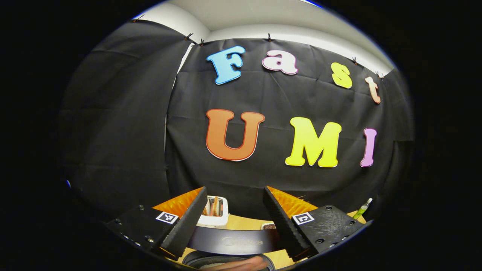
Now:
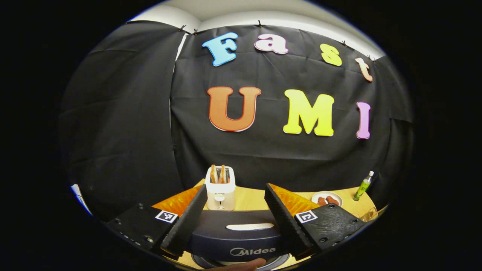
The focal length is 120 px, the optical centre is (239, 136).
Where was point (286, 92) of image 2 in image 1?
[292, 120]
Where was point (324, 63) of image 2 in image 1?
[334, 86]
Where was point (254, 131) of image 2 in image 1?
[253, 162]
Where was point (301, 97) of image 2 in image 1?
[307, 126]
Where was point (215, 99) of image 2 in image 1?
[214, 123]
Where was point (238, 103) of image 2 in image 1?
[239, 130]
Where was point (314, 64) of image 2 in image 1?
[324, 87]
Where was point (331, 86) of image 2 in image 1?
[339, 112]
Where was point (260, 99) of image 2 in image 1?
[263, 127]
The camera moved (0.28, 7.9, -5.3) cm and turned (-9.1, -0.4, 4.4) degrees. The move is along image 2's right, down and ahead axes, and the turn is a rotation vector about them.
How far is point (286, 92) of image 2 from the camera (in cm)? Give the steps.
Same point in image 1: (292, 120)
Lens distortion: too large to triangulate
Estimated depth ~ 63.5 cm
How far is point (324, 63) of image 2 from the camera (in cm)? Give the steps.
Same point in image 1: (334, 86)
Lens distortion: too large to triangulate
Estimated depth ~ 52.4 cm
